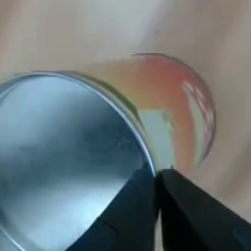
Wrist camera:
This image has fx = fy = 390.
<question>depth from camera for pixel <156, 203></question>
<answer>91 mm</answer>
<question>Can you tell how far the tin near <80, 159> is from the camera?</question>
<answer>135 mm</answer>
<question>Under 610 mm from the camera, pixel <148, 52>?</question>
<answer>yes</answer>
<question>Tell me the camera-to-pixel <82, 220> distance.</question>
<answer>136 mm</answer>
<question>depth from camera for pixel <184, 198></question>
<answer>85 mm</answer>
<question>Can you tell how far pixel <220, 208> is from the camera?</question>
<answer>80 mm</answer>
